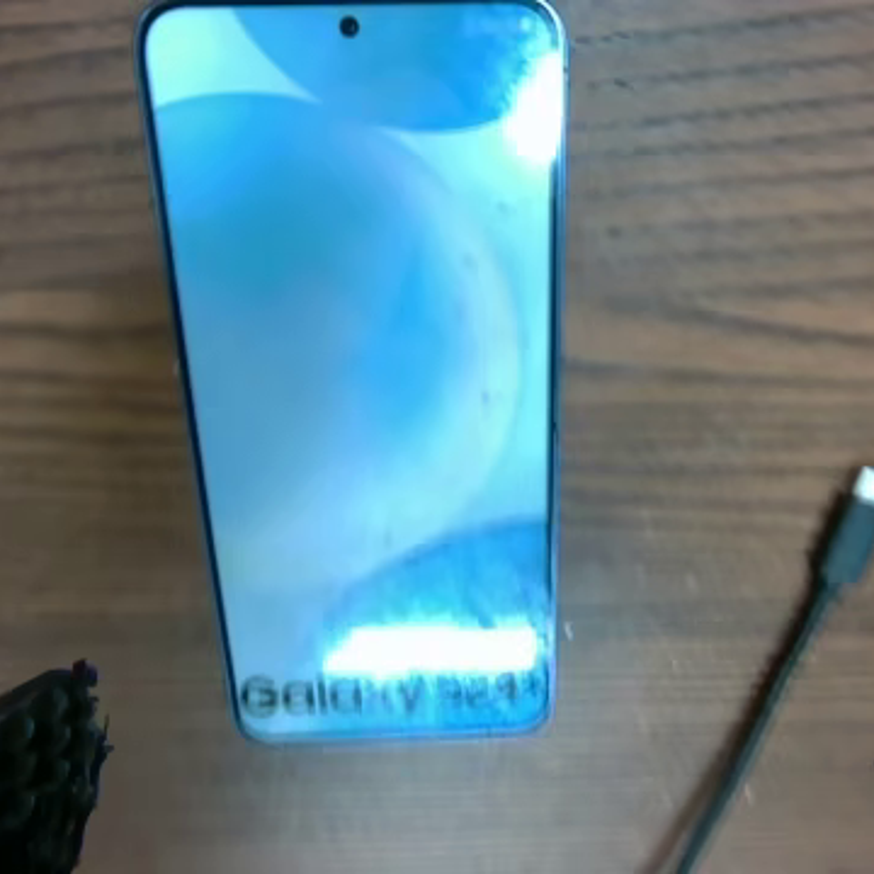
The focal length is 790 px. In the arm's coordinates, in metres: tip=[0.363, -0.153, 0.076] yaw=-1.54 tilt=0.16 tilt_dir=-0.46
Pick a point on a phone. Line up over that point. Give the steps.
Phone: pixel (358, 122)
Where the gripper would land: (449, 487)
Gap right in the picture ≈ -0.017 m
Gap up in the picture ≈ 0.072 m
Picture right, in the arm's axes = (cos(yaw), sin(yaw)) = (cos(-1.54), sin(-1.54)) = (0.031, -1.000)
Picture up, in the arm's axes = (-sin(yaw), cos(yaw)) = (1.000, 0.031)
Move = gap right × picture right + gap up × picture up = -0.017 × (0.031, -1.000) + 0.072 × (1.000, 0.031) = (0.071, 0.019) m
Target = tip + move = (0.363, -0.153) + (0.071, 0.019) = (0.434, -0.134) m
Distance to move = √(0.071² + 0.019²) = 0.073 m
Lined up before the move (within 0.02 m)? 0.073 ≥ 0.02, so no
